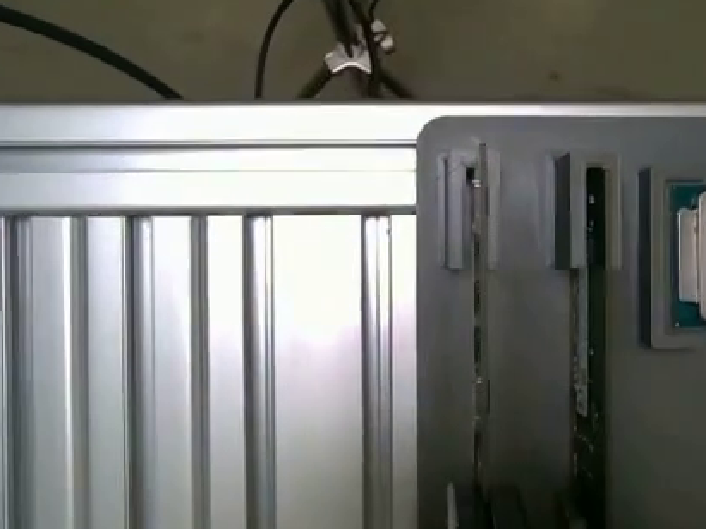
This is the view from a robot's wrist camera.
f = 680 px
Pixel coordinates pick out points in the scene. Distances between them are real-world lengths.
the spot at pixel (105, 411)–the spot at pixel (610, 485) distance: 6.7 in
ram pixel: (478, 328)
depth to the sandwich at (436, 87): not found
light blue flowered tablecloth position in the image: not found
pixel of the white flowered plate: white flowered plate not visible
